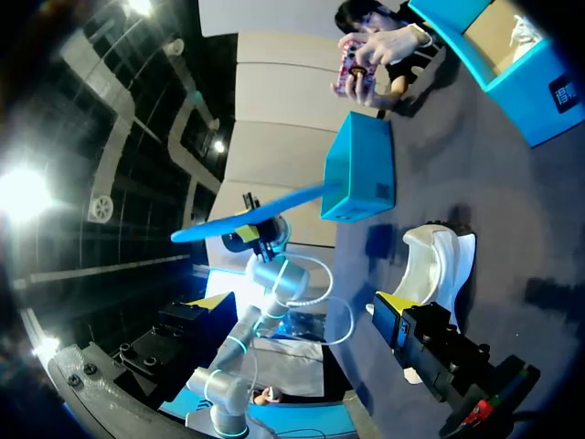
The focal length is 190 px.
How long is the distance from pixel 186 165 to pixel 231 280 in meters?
3.98

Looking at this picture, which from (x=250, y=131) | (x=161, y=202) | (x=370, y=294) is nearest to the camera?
(x=370, y=294)

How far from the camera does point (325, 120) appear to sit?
212.8cm

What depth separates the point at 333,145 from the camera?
2.476ft

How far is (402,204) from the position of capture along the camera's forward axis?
1.507 ft

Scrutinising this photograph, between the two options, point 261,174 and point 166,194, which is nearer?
point 261,174

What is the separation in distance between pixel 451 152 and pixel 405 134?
0.20 m

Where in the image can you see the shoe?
(434, 265)

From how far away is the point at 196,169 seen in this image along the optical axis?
470.9 cm

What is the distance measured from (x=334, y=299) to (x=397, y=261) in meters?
0.57

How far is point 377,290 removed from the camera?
526 mm

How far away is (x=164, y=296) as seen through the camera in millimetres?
4119

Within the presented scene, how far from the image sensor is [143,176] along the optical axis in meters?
2.98

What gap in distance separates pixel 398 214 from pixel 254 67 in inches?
87.38

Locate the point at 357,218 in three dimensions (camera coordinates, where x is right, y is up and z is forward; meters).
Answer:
(0.200, 0.026, 0.718)

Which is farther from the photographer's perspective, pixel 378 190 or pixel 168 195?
pixel 168 195

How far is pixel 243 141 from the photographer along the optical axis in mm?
2166

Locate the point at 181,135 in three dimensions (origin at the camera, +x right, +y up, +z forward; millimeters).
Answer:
(-3063, 2203, 3658)
